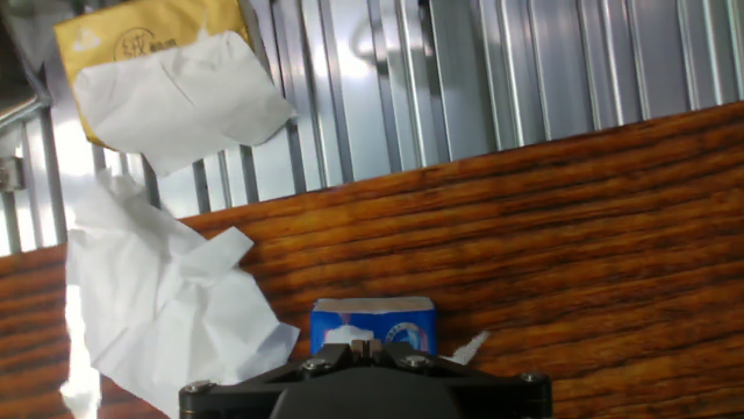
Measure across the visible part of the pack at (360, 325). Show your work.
Real size ≈ 9.1 cm
Edges: (309, 325), (435, 325)
Size in pixels = 435 − 309 = 126 px
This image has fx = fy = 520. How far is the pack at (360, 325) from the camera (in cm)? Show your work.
Distance from the camera = focal length × real size ÷ size in pixels = 520 × 9.1 ÷ 126 = 37.6 cm
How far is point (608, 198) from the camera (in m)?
0.420
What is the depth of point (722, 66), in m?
0.419
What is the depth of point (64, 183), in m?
0.431
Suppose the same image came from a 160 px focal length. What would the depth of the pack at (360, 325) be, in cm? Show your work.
Distance from the camera = focal length × real size ÷ size in pixels = 160 × 9.1 ÷ 126 = 11.6 cm
